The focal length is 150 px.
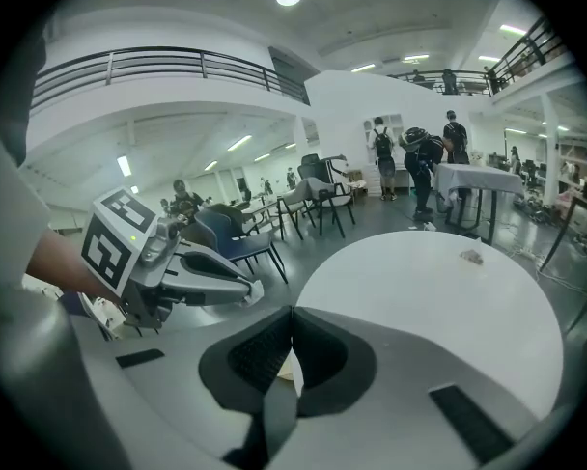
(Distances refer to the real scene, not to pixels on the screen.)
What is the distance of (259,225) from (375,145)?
284.7cm

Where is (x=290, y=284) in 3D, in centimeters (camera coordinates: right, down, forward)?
(-3.1, 45.5, 130.9)

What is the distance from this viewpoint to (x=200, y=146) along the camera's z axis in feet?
11.450

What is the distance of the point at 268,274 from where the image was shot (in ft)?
4.963

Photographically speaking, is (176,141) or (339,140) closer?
(176,141)

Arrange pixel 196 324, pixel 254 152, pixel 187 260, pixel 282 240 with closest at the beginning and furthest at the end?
pixel 187 260 < pixel 196 324 < pixel 282 240 < pixel 254 152

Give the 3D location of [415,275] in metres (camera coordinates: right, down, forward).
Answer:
(0.252, 0.084, 0.245)

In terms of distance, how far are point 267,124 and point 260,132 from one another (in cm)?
43.2

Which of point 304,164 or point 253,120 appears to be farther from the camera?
point 253,120

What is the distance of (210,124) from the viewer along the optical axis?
103.64 inches

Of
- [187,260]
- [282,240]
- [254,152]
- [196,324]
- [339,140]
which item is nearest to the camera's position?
[187,260]

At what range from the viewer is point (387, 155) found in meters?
2.368

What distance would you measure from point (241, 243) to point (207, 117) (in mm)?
3082

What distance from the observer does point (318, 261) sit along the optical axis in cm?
153.3

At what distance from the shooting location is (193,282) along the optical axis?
0.448 ft

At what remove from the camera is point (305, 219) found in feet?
9.370

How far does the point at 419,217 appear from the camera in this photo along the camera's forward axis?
1741 millimetres

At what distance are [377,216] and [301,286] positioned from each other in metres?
1.774

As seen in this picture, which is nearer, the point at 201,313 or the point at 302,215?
the point at 201,313

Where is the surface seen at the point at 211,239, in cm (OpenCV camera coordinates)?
(-60.0, 3.6, 99.0)

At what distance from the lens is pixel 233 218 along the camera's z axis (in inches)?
56.21

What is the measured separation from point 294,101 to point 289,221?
313.4 cm

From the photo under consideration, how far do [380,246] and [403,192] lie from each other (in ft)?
12.810
